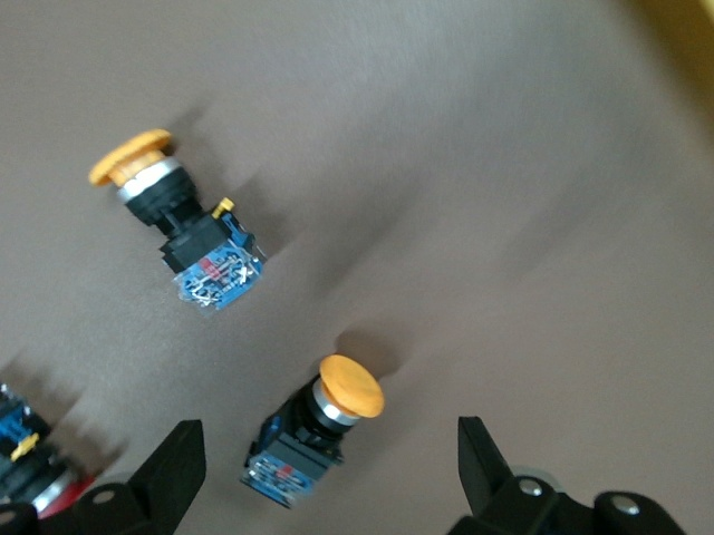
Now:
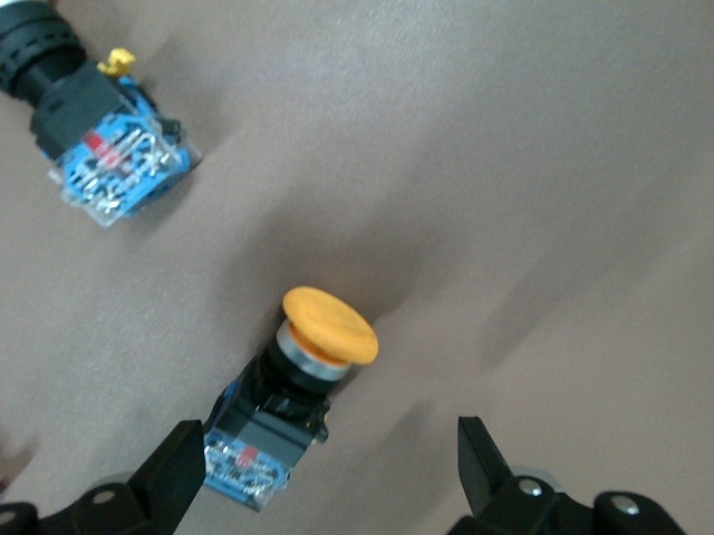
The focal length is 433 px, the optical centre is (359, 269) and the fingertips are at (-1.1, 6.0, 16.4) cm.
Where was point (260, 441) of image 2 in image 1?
[295, 462]
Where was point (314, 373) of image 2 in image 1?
[337, 419]
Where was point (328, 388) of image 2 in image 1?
[345, 429]
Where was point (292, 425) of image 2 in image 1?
[319, 452]
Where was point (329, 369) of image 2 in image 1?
[348, 418]
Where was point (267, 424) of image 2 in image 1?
[301, 451]
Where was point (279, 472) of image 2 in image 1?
[306, 483]
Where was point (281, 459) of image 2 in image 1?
[309, 475]
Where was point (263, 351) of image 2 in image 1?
[302, 394]
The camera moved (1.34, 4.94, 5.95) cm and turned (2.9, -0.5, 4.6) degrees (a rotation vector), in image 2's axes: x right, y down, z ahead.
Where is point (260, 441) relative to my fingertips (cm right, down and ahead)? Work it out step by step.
Match in image 1: (295, 462)
Lens distortion: small
Corrected for the turn = (295, 462) rotated by (-2.9, 0.5, -4.6) degrees = (314, 493)
Disparity in x = 314 - 260 = 54 px
Pixels from centre = 314 - 359 = -45 px
Depth = (focal length × move right - pixels from centre × move ahead) / disparity = (433 × 1.34 - (-45) × 5.95) / 54 = (580.22 - (-267.75)) / 54 = 847.97 / 54 = 15.7 cm
Right of the camera = (x - centre x) × depth / focal length = (260 - 359) × 15.7 / 433 = -3.6 cm
Down from the camera = (y - centre y) × depth / focal length = (441 - 269) × 15.7 / 433 = 6.2 cm
From the fingertips = (right, down, depth) - fingertips = (-3.6, 6.2, 15.7) - (-1.1, 6.0, 16.4) = (-2.5, 0.2, -0.7) cm
Would the fingertips close on that exact spot? maybe
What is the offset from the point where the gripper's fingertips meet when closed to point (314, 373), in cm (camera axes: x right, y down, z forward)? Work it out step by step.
Match in image 1: (337, 419)
Lens distortion: small
Corrected for the turn = (337, 419) rotated by (-2.9, 0.5, -4.6) degrees = (354, 445)
Disparity in y = 445 - 373 = 72 px
Pixels from centre = 445 - 269 = 176 px
Depth = (focal length × move down - pixels from centre × move ahead) / disparity = (433 × 4.94 - 176 × 5.95) / 72 = (2139.02 - 1047.2) / 72 = 1091.82 / 72 = 15.2 cm
Right of the camera = (x - centre x) × depth / focal length = (314 - 359) × 15.2 / 433 = -1.6 cm
Down from the camera = (y - centre y) × depth / focal length = (373 - 269) × 15.2 / 433 = 3.7 cm
From the fingertips = (right, down, depth) - fingertips = (-1.6, 3.7, 15.2) - (-1.1, 6.0, 16.4) = (-0.5, -2.3, -1.2) cm
Would the fingertips close on that exact spot? no
